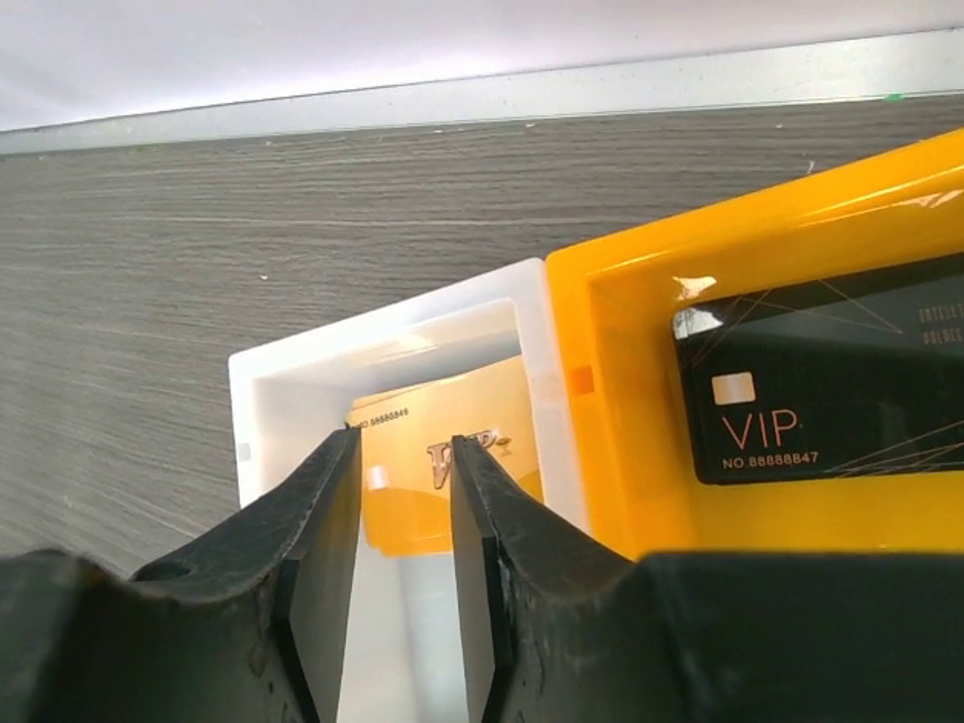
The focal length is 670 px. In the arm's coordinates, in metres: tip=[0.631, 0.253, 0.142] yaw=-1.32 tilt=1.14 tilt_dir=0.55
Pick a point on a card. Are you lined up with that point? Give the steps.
Card: pixel (881, 369)
Going straight down, the gripper lands at: (578, 463)
Gap right in the image ≈ 0.095 m
Gap up in the image ≈ 0.022 m
Image right, in the arm's axes = (cos(yaw), sin(yaw)) = (cos(-1.32), sin(-1.32)) = (0.248, -0.969)
Image up, in the arm's axes = (-sin(yaw), cos(yaw)) = (0.969, 0.248)
Move = gap right · image right + gap up · image up = 0.095 · (0.248, -0.969) + 0.022 · (0.969, 0.248) = (0.045, -0.087) m
New position = tip + move = (0.631, 0.253) + (0.045, -0.087) = (0.676, 0.166) m
Distance to move = √(0.045² + (-0.087)²) = 0.098 m
Lined up (within 0.02 m)? 0.098 ≥ 0.02, so no
